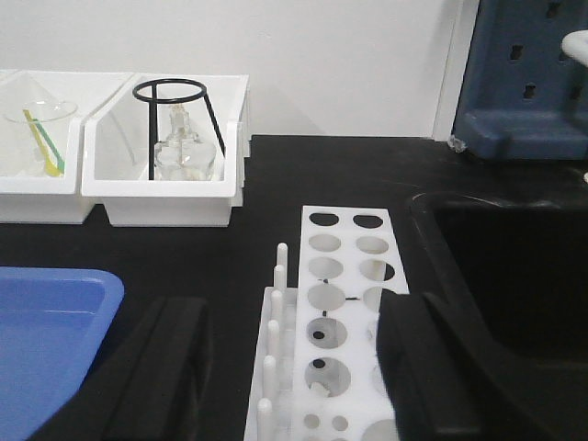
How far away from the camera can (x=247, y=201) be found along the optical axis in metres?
0.559

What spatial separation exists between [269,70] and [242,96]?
0.507 ft

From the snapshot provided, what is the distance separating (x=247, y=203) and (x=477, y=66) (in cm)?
38.8

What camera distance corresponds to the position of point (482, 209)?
564 millimetres

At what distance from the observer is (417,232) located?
510 millimetres

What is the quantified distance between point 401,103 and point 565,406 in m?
0.685

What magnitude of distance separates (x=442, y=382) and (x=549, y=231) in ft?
1.888

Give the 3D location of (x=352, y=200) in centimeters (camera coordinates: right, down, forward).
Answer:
(7.3, -0.8, 56.7)

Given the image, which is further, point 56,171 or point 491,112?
point 491,112

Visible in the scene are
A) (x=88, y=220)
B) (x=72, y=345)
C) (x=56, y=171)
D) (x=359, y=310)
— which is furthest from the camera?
(x=56, y=171)

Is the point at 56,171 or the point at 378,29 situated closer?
the point at 56,171

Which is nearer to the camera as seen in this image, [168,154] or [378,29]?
[168,154]

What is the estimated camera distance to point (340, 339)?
10.01 inches

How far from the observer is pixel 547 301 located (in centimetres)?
63.6

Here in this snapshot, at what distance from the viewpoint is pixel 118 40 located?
66.7 cm

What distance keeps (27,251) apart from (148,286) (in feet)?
0.469

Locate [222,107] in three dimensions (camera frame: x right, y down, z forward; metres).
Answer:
(-0.099, -0.139, 0.637)

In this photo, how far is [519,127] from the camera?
653 mm

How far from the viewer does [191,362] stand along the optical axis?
0.296ft

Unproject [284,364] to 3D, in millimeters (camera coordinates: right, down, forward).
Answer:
(-7, 112, 327)

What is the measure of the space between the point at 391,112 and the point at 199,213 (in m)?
0.377

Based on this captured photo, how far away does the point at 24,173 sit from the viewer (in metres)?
0.581

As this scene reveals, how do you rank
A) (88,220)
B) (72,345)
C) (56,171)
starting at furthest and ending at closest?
(56,171) > (88,220) > (72,345)
